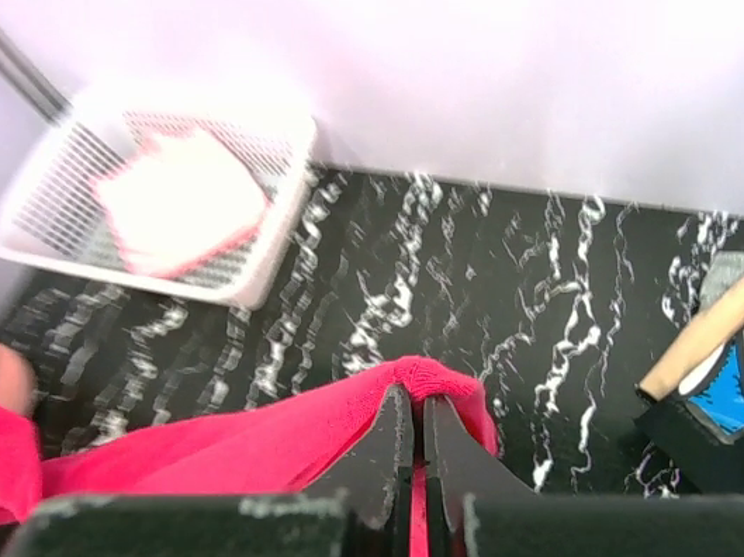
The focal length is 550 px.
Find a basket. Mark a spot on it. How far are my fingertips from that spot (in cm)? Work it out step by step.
Where the fingertips would meet: pixel (419, 400), depth ≈ 14.9 cm
Basket: pixel (47, 224), depth ≈ 68.7 cm
Ahead = object depth - fingertip depth = 68.7 - 14.9 = 53.8 cm
Right of the fingertips ≈ -47.6 cm
Down from the fingertips ≈ -15.0 cm
Distance = √(ahead² + right² + down²) = √(53.8² + (-47.6)² + (-15.0)²) = 73.4 cm
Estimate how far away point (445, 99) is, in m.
0.60
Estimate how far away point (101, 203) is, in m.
0.72
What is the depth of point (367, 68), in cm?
58.2
